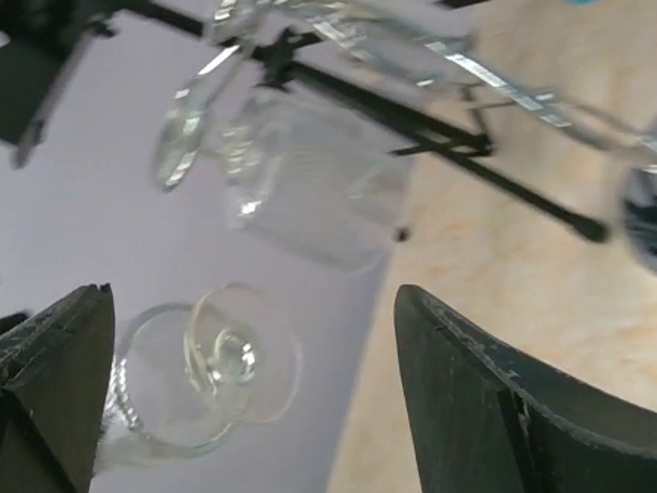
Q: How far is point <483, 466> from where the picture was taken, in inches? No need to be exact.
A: The depth is 4 in.
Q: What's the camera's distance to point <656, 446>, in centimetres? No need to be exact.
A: It's about 7 cm away.
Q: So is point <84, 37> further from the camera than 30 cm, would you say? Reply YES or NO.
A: YES
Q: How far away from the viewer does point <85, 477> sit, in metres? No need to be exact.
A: Roughly 0.12 m.
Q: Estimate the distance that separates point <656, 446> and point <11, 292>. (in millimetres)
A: 824 mm
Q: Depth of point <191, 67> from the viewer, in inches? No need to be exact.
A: Estimated at 34 in.
